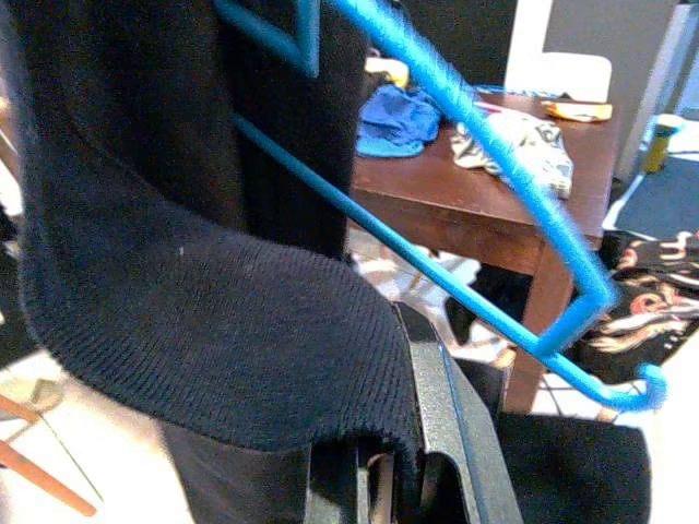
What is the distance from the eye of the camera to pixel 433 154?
0.716 metres

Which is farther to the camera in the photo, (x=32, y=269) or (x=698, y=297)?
(x=698, y=297)

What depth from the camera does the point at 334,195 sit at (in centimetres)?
11.9

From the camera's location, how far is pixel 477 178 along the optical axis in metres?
0.624

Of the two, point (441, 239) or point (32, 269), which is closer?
point (32, 269)

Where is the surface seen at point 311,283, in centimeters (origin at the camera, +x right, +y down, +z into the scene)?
(-0.8, 0.5, 8.9)

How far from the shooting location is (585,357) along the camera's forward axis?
0.647m

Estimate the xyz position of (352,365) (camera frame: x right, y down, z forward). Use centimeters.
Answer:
(0.0, 1.7, 7.2)

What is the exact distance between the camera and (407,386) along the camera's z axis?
7.1 cm

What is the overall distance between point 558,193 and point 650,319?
0.248 metres

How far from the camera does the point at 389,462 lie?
0.210 ft

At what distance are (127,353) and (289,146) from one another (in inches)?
3.05

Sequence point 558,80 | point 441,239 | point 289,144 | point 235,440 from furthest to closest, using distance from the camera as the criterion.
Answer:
point 558,80, point 441,239, point 289,144, point 235,440

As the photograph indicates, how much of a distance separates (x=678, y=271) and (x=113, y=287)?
0.760 meters

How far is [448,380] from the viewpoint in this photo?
0.077m

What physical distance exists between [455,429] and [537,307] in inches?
21.36

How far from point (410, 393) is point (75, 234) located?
6.5 centimetres

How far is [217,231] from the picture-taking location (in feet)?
0.330

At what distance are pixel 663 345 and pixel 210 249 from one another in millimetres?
681

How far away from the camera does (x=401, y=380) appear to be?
7.1cm

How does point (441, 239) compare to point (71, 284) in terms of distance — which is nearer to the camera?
point (71, 284)

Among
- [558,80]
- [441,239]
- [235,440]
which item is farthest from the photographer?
[558,80]

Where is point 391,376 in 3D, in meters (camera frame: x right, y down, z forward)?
(0.007, 0.019, 0.071)
